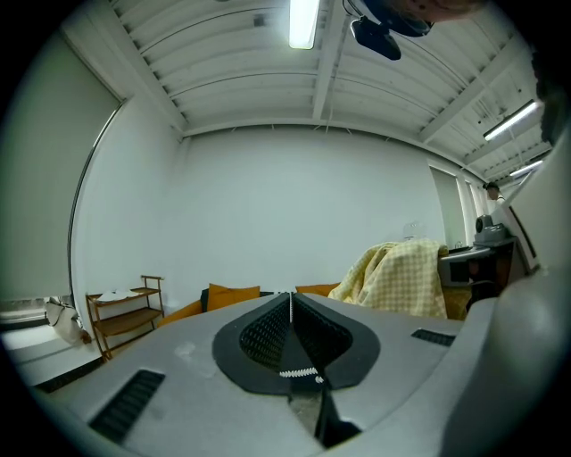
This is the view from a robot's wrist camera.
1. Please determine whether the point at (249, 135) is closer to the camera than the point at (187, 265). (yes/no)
no
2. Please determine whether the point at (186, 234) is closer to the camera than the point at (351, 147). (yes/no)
yes
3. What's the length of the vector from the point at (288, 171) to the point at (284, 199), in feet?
1.1 ft
